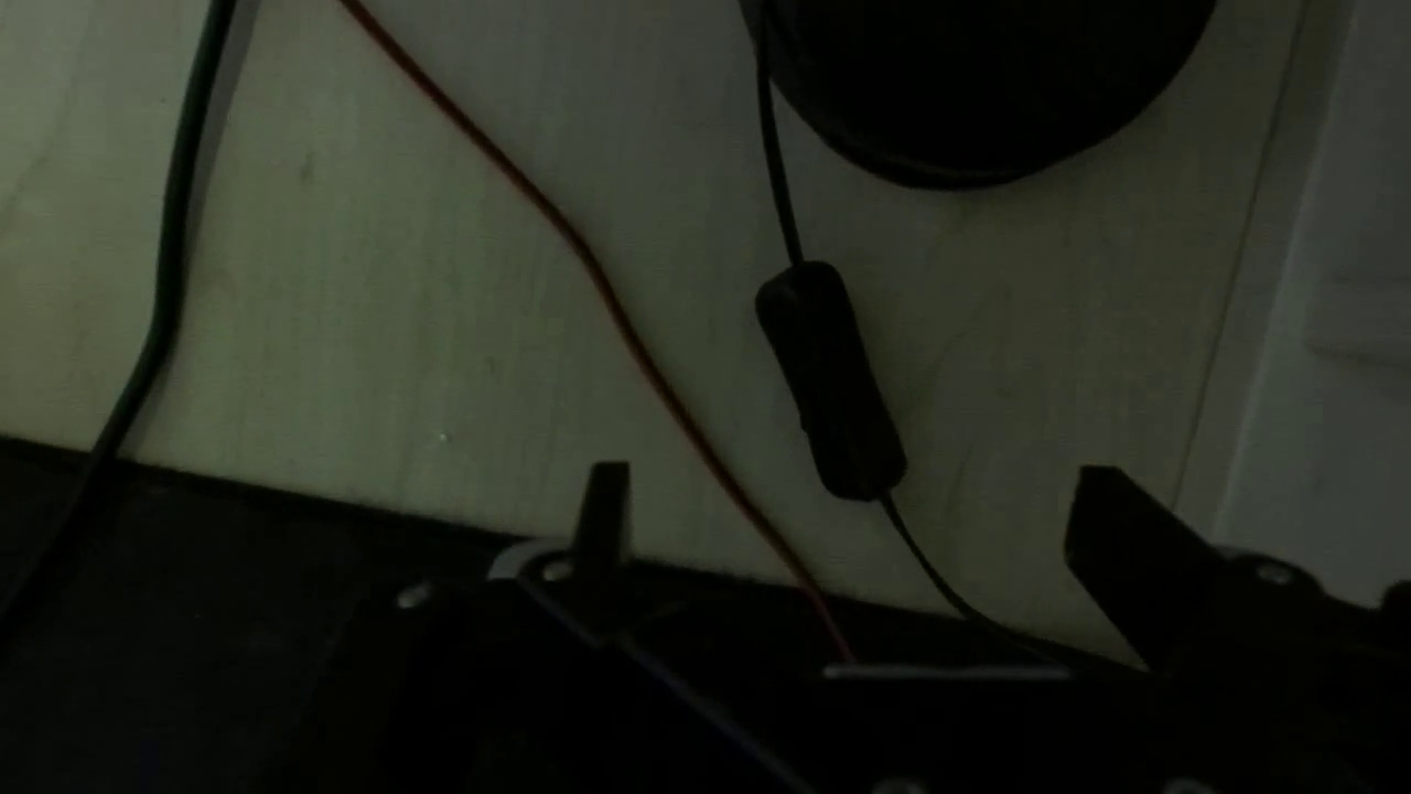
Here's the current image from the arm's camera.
What width must the gripper clear to close on the black inline switch at (x=800, y=301)? Roughly is fine. Tell me briefly.

Somewhere near 2 centimetres.

What's the biggest dimension of the black inline switch at (x=800, y=301)? Roughly is fine. Tell me briefly.

6 centimetres end to end.

What's the depth of the black inline switch at (x=800, y=301) in this frame? Roughly is fine. Answer in a sentence.

I'd estimate 19 centimetres.

